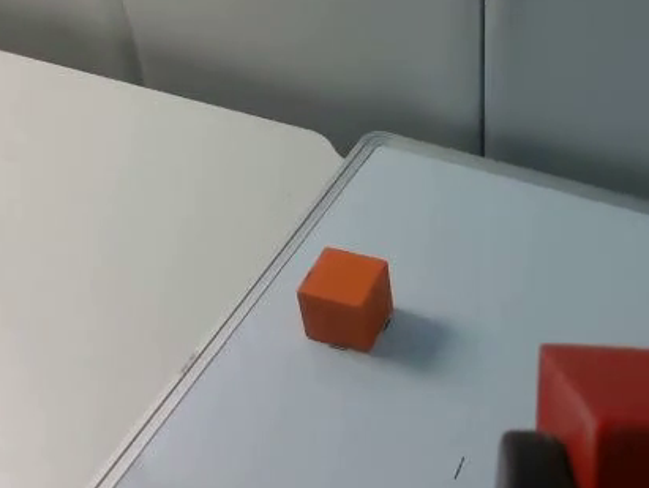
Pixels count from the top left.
Tell me the distance from the viewpoint to the spot at (431, 112). No need to be exact. around 0.87 m
the camera and the spot at (395, 209) more than 0.59 m apart? yes
depth of the spot at (619, 419)
No need to be exact. around 0.10 m
Is the spot at (455, 123) nearer the camera than the spot at (591, 270), or is it the reverse? the spot at (591, 270)
Are the camera and the spot at (146, 322) separated by more than 1 m? no
What distance separates the spot at (534, 199) from the camera? No need to be exact. around 0.80 m
How long would a straight line from the spot at (455, 123) to the spot at (146, 322) be? No need to be exact. around 0.33 m
